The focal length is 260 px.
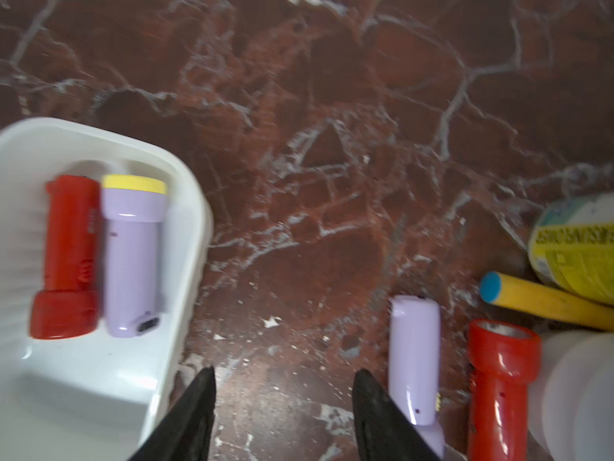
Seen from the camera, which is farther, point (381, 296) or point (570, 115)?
point (570, 115)

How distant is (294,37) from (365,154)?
0.124m

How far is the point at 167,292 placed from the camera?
22.6 centimetres

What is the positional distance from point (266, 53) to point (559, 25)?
27.6 centimetres

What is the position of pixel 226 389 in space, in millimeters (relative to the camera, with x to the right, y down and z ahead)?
(-75, 136, 230)

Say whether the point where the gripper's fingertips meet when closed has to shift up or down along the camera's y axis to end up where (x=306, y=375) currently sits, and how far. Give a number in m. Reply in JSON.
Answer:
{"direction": "down", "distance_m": 0.072}

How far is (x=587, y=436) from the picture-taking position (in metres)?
0.180

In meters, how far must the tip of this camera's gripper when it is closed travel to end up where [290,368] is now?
0.156

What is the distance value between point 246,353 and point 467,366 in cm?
20.2

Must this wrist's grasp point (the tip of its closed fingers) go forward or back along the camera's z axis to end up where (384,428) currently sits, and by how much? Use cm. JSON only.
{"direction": "back", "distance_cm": 2.6}

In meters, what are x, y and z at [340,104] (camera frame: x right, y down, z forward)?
(0.030, -0.110, 0.248)

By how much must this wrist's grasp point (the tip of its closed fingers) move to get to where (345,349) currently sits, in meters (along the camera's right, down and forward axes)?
(0.043, 0.050, 0.146)

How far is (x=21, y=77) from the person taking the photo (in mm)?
223

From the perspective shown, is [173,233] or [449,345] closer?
[173,233]

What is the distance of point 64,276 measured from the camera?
18.7cm

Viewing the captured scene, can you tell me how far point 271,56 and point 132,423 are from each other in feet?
1.119

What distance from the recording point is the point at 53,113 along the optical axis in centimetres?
22.4

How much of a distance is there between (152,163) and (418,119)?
9.36 inches

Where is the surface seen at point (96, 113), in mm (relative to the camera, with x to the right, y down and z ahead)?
(-201, -104, 228)

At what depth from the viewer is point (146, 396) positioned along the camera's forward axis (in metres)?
0.222

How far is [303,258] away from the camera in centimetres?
24.0

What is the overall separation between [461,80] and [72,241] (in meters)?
0.367

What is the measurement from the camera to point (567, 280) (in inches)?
9.15

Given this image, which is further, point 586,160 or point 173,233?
point 586,160

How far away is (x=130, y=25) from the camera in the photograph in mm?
233
